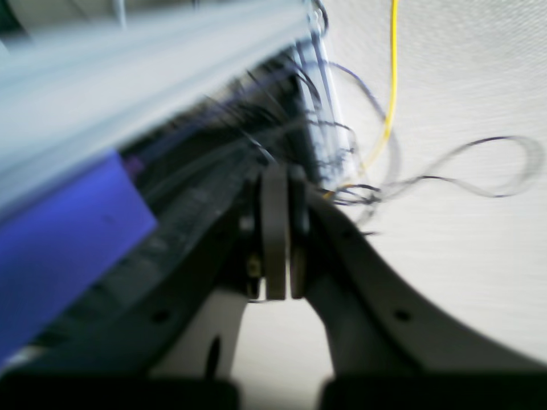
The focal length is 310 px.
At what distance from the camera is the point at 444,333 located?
0.053 m

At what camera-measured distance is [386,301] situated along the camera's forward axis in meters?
0.060

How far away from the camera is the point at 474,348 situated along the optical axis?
1.95 inches

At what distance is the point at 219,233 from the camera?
0.087 meters

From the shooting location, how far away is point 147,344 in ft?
0.169

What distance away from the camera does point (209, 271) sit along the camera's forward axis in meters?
0.072
